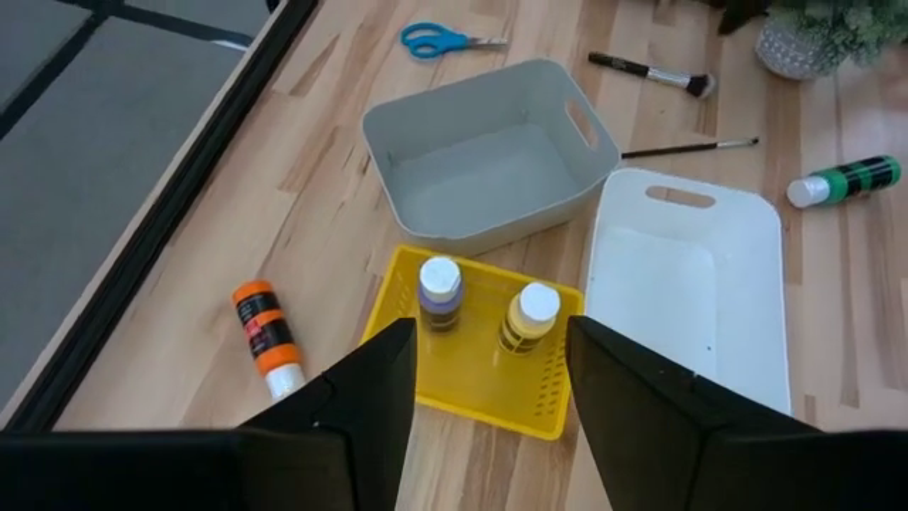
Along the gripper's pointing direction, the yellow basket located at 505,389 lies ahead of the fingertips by 22.2 cm.
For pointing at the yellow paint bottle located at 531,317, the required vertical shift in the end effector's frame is down.
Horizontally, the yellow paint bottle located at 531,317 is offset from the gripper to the right.
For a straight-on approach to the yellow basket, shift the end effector 2.9 cm right and 17.3 cm down.
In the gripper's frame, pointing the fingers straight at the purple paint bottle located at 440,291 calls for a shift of 2.2 cm left and 6.9 cm down.
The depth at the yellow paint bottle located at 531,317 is 30.1 cm.
